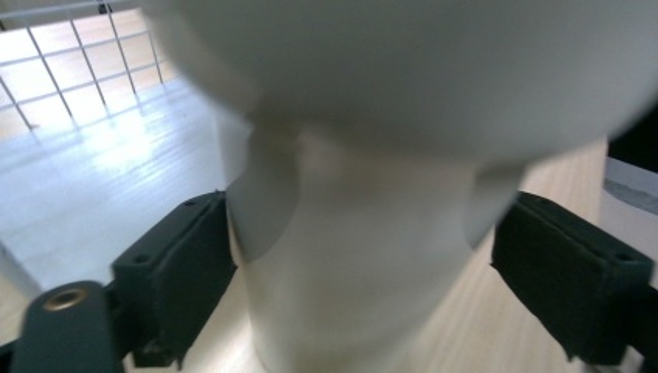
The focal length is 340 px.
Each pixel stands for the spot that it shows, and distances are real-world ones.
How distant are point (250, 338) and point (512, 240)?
0.438 feet

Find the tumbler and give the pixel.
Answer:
[357, 257]

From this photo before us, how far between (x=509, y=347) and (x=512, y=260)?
0.414 feet

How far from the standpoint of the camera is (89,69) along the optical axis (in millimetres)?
338

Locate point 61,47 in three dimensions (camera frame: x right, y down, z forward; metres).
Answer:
(-0.294, -0.153, 0.367)

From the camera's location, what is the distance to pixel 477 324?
0.613 ft

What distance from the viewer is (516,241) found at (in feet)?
0.275

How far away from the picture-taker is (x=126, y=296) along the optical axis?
6.4cm

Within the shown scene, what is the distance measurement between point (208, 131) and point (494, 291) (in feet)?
0.786

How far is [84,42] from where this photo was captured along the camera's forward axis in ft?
1.242

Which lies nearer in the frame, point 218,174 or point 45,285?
point 45,285

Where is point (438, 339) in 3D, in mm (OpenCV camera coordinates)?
(58, 81, 178)

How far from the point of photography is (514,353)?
0.177 meters

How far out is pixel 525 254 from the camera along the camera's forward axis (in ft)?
0.266

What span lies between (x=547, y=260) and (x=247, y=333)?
0.141 metres

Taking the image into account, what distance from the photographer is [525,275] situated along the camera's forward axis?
8.1 centimetres
